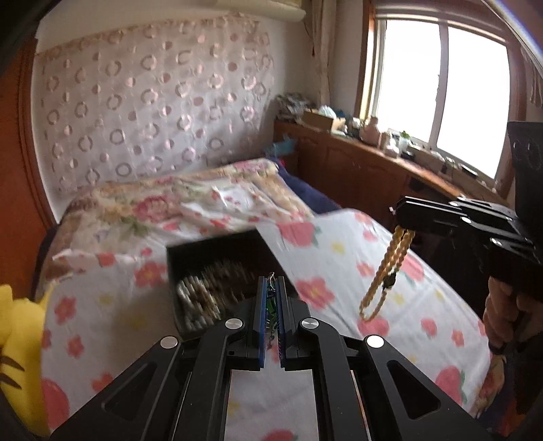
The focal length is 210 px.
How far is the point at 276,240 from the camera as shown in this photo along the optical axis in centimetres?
36.0

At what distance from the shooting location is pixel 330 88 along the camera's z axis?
1.709 meters

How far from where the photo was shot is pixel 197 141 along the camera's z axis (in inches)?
68.80

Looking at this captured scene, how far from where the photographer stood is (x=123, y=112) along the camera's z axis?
3.953 feet

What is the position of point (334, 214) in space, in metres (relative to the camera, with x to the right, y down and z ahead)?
(0.140, -0.035, 0.445)

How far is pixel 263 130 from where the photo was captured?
200.2 centimetres

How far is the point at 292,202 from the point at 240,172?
43.4 centimetres

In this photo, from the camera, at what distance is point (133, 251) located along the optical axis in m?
0.648

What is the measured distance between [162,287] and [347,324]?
0.251m

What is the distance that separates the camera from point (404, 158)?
1.257 metres

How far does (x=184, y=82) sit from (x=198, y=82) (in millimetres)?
123

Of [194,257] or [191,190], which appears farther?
[191,190]

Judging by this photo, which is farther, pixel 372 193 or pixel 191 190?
pixel 372 193

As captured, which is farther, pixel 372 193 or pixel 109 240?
pixel 372 193

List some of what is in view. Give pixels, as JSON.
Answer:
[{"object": "thin green-beaded chain", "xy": [270, 305]}]

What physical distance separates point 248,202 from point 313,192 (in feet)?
1.218

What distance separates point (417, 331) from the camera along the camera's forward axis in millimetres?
219

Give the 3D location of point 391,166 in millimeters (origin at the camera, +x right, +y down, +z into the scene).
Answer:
(773, -412, 1142)
